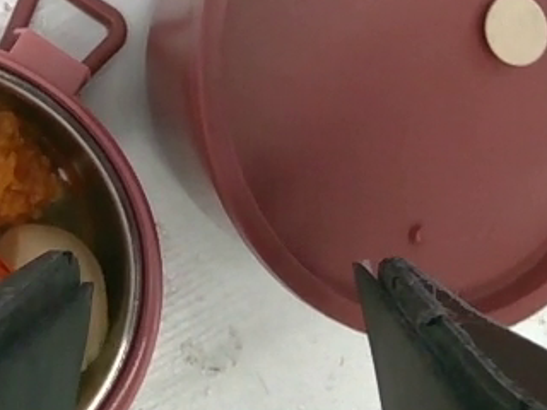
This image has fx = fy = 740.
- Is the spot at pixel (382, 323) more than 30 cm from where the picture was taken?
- no
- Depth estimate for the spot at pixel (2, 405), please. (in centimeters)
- About 9.9 cm from the camera.
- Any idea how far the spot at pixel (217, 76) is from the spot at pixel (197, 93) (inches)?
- Estimated: 0.3 in.
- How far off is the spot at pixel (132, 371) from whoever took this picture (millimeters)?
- Maybe 223 mm.
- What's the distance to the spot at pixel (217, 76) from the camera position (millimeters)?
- Around 184 mm.
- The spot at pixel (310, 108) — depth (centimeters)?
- Close to 20.1 cm.
